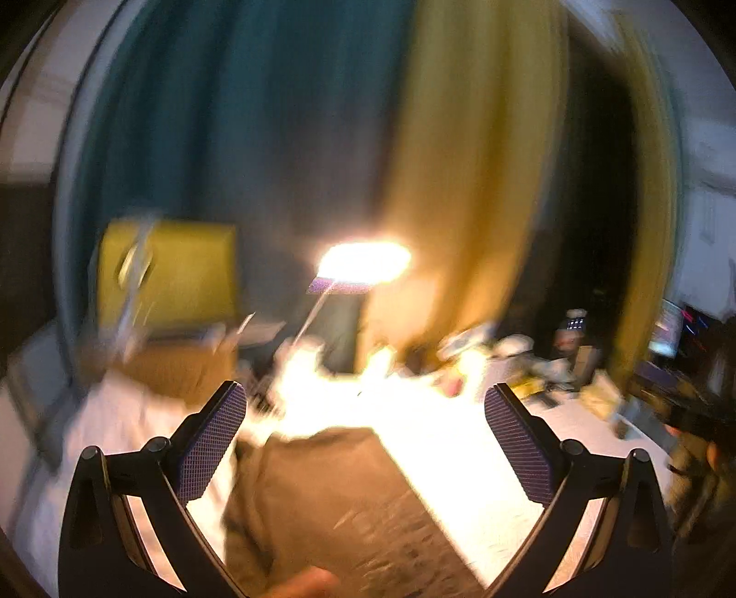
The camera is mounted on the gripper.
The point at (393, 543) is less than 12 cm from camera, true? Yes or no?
no
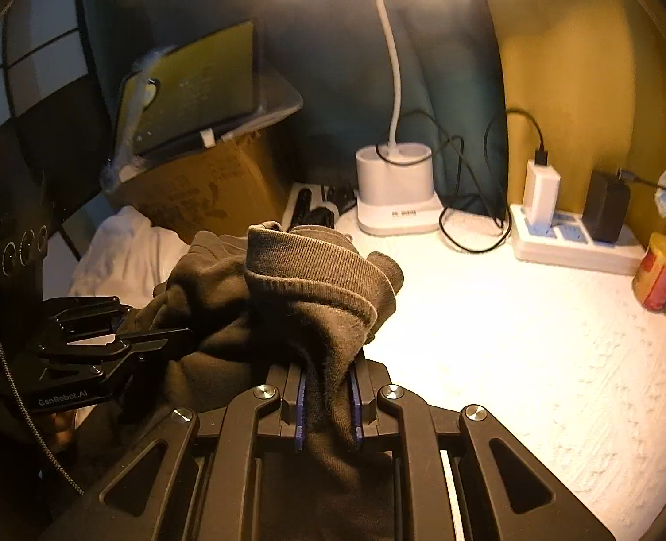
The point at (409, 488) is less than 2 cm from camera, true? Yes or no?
no
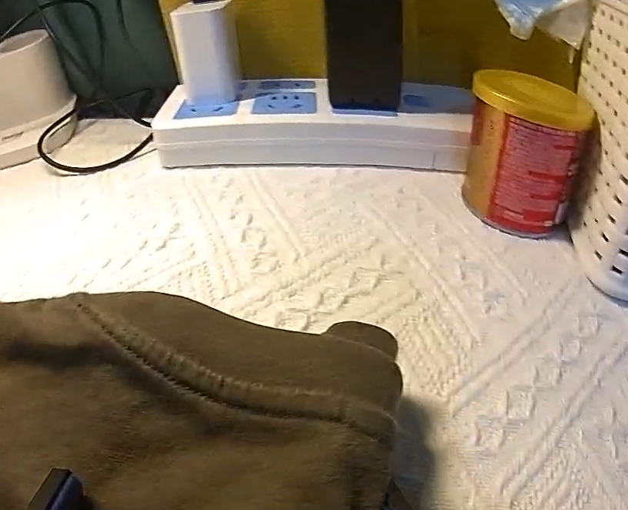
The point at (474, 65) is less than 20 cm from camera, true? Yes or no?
no
